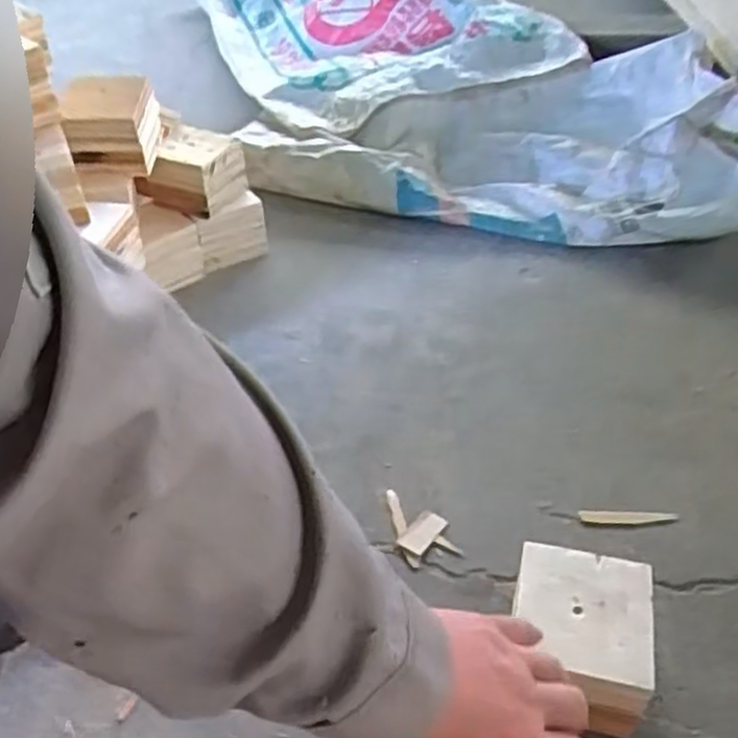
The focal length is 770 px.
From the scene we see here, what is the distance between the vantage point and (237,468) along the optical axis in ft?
1.001

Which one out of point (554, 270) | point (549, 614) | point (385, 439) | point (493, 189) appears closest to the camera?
point (549, 614)

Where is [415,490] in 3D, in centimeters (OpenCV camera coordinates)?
(4.4, 11.4, 73.3)

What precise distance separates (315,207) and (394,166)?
5.15 inches

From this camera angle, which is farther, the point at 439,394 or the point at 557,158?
the point at 557,158

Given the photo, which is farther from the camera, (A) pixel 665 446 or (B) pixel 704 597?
(A) pixel 665 446

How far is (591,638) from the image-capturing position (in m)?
0.530

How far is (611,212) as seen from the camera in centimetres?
110.8

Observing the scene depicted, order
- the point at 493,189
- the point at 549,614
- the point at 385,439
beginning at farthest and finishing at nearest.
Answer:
the point at 493,189 → the point at 385,439 → the point at 549,614

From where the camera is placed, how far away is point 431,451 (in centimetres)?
77.1

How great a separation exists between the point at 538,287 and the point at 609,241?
14.4 centimetres

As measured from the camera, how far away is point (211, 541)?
30.3 cm

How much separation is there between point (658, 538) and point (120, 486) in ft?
1.818

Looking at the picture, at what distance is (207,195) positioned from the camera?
95.7cm

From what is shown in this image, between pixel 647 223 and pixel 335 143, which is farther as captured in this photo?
pixel 335 143

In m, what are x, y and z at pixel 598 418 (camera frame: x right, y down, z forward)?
(0.239, 0.051, 0.817)

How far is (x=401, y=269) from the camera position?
1.035 meters

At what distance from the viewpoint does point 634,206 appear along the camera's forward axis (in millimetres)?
1110

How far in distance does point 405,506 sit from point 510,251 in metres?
0.494

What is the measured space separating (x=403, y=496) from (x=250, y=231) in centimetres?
46.1

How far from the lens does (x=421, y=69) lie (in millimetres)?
1409

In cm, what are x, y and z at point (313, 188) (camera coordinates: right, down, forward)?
(-8.3, -27.1, 116.2)

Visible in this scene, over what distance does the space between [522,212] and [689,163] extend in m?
0.248
